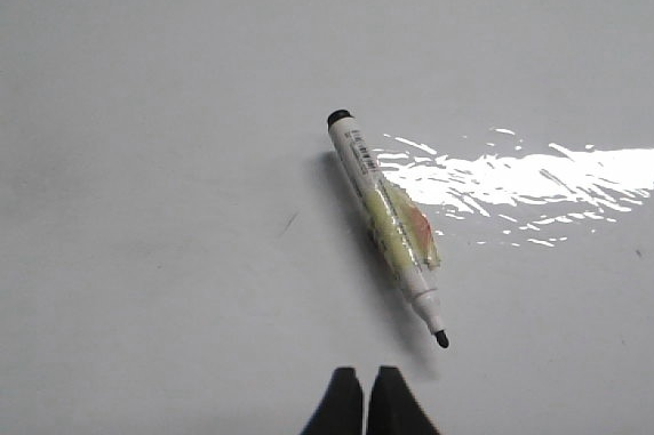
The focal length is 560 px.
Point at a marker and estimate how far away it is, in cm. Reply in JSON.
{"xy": [397, 224], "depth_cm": 26.3}
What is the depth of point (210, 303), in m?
0.270
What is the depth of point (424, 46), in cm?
33.6
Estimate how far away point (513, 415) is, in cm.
25.6
